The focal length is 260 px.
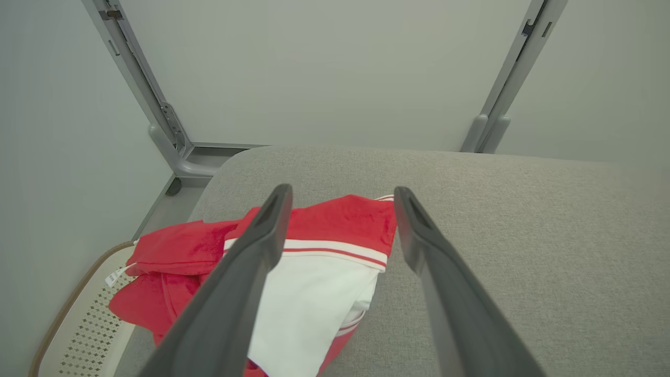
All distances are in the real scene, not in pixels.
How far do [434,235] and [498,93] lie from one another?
2.626 ft

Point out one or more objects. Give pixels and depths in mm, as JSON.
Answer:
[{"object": "cream perforated basket", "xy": [79, 325], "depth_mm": 437}, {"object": "garment", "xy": [319, 267], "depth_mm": 230}]

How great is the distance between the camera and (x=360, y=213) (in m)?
0.259

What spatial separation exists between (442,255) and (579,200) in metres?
0.447

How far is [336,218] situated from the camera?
0.263 m

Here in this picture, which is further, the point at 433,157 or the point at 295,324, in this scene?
the point at 433,157

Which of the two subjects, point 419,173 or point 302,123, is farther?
point 302,123

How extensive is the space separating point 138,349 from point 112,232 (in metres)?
0.489

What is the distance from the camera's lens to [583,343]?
9.53 inches

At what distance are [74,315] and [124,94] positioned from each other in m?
0.489

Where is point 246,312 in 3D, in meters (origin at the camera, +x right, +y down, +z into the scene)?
(-0.023, 0.034, 0.064)

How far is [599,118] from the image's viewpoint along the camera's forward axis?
720 millimetres

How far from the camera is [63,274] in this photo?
0.473 m

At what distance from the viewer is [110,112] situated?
0.566 m

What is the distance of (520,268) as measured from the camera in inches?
11.55

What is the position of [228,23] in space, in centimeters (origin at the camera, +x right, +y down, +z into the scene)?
(-26.1, -38.4, 61.2)

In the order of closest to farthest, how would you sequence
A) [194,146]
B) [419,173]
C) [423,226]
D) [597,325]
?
[423,226] < [597,325] < [419,173] < [194,146]

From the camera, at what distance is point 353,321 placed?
0.220 m
